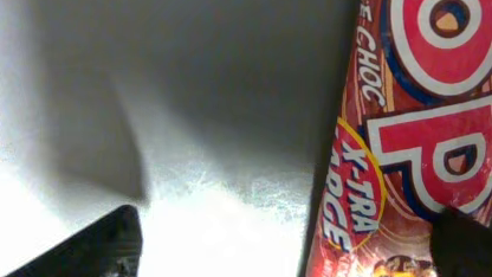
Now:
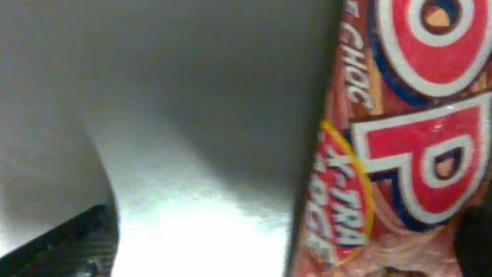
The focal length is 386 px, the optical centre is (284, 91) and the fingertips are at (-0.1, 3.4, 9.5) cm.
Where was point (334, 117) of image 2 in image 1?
[348, 114]
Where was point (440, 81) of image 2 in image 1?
[450, 81]
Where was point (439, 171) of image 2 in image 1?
[451, 165]
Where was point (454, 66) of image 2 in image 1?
[464, 67]
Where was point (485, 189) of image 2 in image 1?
out of view
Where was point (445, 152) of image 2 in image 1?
[456, 147]
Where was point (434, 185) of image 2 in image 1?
[445, 178]
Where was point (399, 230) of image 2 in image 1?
[412, 218]
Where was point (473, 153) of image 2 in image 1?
[486, 149]
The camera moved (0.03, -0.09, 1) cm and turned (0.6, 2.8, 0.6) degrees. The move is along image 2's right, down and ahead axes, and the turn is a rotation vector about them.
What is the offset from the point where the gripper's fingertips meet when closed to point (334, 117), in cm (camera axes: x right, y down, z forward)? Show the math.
Same point in image 1: (348, 114)
Lens distortion: small
Corrected for the turn = (348, 114) rotated by (-0.6, -2.8, -0.6) degrees = (329, 117)
Shift in x = 329 - 334 = -5 px, too small to triangulate
Depth ~ 8.2 cm
Right of the camera = (x - centre x) * depth / focal length = (334 - 284) * 8.2 / 386 = 1.1 cm
Down from the camera = (y - centre y) * depth / focal length = (117 - 91) * 8.2 / 386 = 0.6 cm
Offset = (right, down, depth) - fingertips = (1.1, 0.6, 8.2) - (-0.1, 3.4, 9.5) = (1.2, -2.8, -1.3) cm
If I closed now, would that point be between the fingertips? no
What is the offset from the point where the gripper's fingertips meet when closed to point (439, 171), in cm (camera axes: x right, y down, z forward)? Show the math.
Same point in image 1: (451, 165)
Lens distortion: small
Corrected for the turn = (451, 165) rotated by (-0.6, -2.8, -0.6) degrees = (430, 166)
Shift in x = 430 - 439 = -9 px, too small to triangulate
Depth ~ 8.2 cm
Right of the camera = (x - centre x) * depth / focal length = (439 - 284) * 8.2 / 386 = 3.3 cm
Down from the camera = (y - centre y) * depth / focal length = (171 - 91) * 8.2 / 386 = 1.7 cm
Offset = (right, down, depth) - fingertips = (3.3, 1.7, 8.2) - (-0.1, 3.4, 9.5) = (3.4, -1.7, -1.3) cm
If I closed now, would that point be between the fingertips? no
